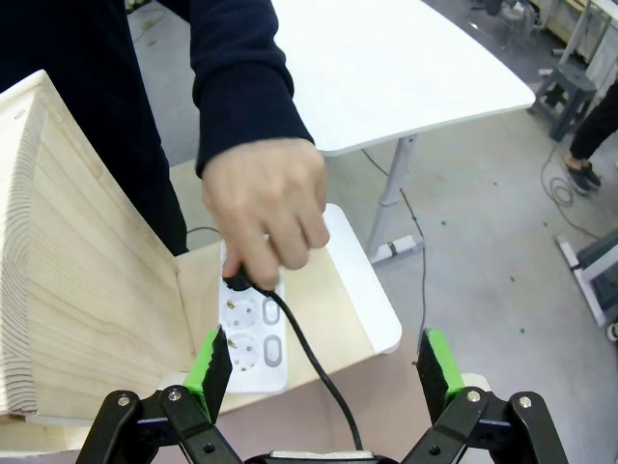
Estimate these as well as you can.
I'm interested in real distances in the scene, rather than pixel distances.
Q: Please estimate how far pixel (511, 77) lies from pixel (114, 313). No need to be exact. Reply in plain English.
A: roughly 95 cm
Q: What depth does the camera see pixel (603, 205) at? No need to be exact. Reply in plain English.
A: It's about 162 cm away.
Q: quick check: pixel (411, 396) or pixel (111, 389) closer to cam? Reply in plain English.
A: Should be pixel (111, 389).
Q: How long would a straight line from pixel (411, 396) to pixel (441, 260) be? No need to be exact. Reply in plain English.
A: Around 115 cm.
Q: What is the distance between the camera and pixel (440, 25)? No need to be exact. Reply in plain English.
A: Depth: 83 cm.
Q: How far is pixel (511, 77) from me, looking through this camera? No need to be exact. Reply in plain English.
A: I'd estimate 72 cm.
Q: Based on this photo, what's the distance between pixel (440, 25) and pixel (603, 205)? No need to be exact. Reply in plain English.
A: Estimated: 170 cm.
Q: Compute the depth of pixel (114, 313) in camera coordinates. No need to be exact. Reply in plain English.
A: 20 cm from the camera.
